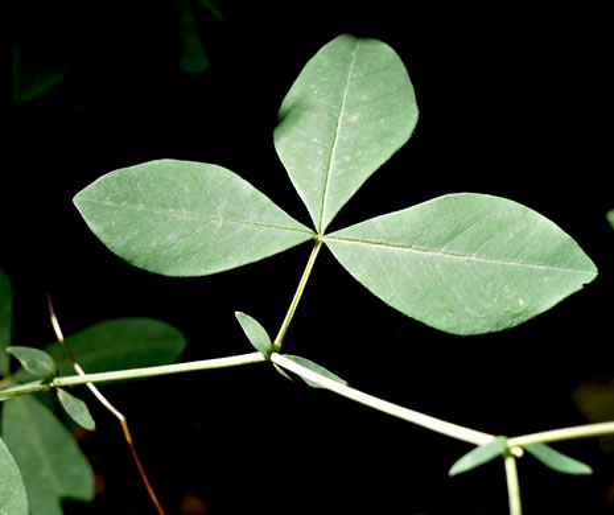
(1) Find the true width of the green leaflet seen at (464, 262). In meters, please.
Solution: Approx. 0.026 meters.
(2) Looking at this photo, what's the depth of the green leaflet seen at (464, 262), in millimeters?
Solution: Approx. 159 millimeters.
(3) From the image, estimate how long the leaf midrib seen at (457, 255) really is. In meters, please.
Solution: Approx. 0.050 meters.
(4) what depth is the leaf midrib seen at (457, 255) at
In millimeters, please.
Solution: Approx. 159 millimeters.
